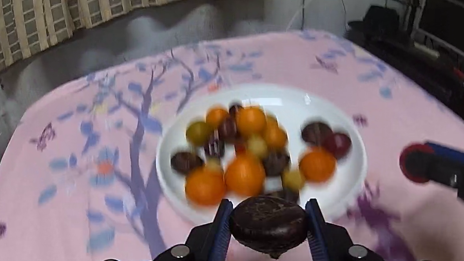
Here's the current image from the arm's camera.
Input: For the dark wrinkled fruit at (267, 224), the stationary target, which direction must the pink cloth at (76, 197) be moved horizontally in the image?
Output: right
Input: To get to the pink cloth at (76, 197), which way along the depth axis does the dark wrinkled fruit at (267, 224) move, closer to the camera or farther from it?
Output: farther
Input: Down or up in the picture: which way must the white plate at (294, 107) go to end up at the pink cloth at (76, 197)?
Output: down
